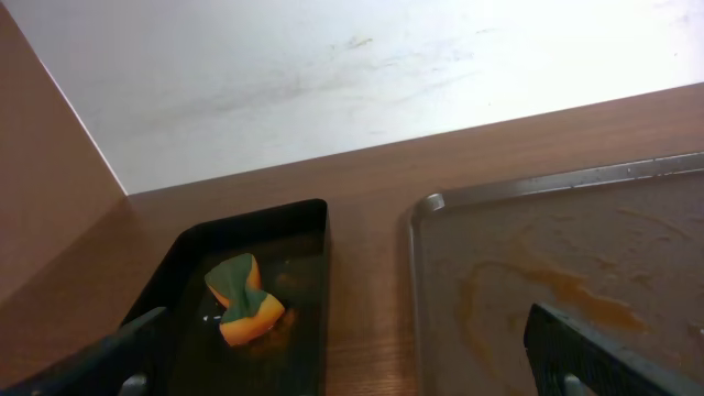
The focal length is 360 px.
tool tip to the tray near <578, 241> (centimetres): 30
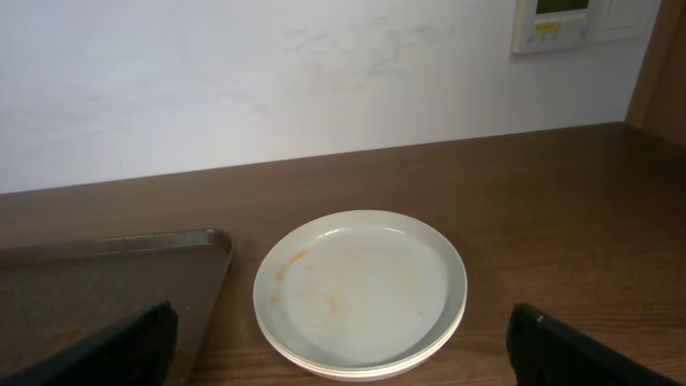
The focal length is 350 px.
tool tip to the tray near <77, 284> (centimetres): 41
